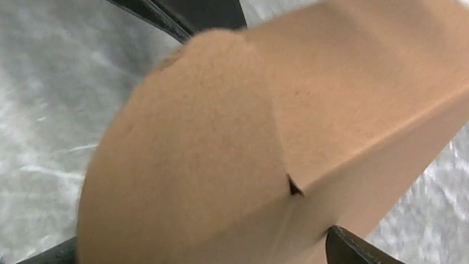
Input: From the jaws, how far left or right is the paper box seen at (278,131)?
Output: right 18 mm
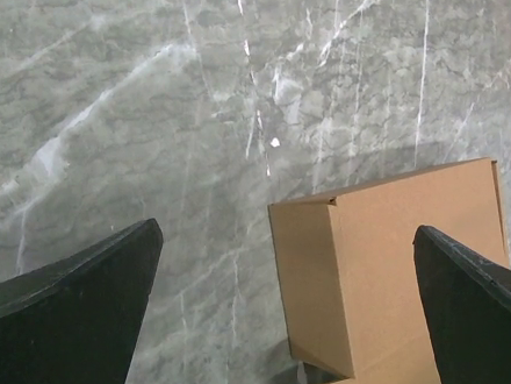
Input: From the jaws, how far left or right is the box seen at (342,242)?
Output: right 25 mm
